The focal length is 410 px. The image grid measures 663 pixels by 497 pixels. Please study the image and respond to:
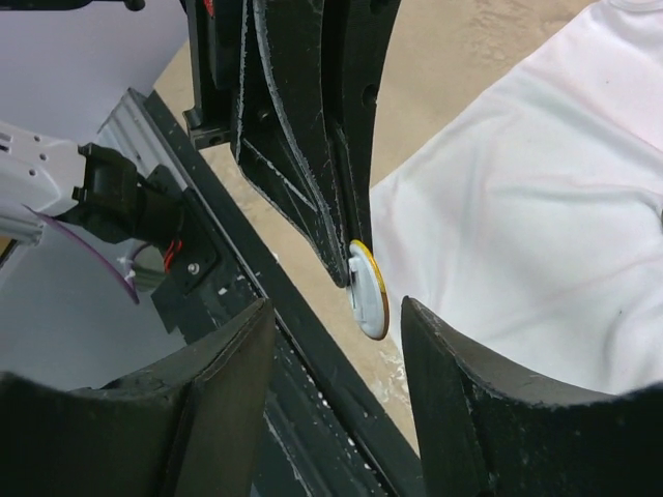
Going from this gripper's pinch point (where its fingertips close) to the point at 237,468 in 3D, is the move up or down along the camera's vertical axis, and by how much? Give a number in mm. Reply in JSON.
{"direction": "down", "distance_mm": 32}

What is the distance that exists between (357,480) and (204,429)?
12.76 inches

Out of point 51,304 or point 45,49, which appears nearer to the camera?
point 45,49

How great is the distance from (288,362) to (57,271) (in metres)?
0.48

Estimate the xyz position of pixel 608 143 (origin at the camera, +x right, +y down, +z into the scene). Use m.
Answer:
(0.207, -0.086, 0.310)

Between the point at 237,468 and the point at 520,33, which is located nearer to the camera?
the point at 237,468

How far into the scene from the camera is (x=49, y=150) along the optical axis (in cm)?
37.5

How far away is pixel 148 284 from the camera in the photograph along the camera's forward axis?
1.753ft

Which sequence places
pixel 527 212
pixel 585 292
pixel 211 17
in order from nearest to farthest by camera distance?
pixel 211 17
pixel 585 292
pixel 527 212

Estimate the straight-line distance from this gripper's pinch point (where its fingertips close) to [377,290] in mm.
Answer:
19

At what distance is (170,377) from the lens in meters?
0.07

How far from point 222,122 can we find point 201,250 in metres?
0.33

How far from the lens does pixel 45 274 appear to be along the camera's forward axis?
67.2cm

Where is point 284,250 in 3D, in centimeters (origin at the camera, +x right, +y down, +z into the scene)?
(-6.0, -0.5, 44.6)

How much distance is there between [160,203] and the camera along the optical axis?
0.49 m

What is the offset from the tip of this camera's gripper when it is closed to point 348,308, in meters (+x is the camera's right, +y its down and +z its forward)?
(0.010, 0.033, 0.243)

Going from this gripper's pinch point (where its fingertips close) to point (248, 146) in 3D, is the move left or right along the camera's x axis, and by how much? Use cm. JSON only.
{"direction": "left", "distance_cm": 4.0}

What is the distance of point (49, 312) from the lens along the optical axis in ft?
2.10

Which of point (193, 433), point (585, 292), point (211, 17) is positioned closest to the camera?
point (193, 433)

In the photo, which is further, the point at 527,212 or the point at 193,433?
the point at 527,212

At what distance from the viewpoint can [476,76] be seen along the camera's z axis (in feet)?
1.25

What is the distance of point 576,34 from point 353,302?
324 mm

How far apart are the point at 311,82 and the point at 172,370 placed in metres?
0.10

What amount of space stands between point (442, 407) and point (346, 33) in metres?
0.12

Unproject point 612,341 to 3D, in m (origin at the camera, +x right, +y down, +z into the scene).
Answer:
(0.191, 0.061, 0.282)

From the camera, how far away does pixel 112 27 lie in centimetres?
59.2

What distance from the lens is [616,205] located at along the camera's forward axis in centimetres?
29.9
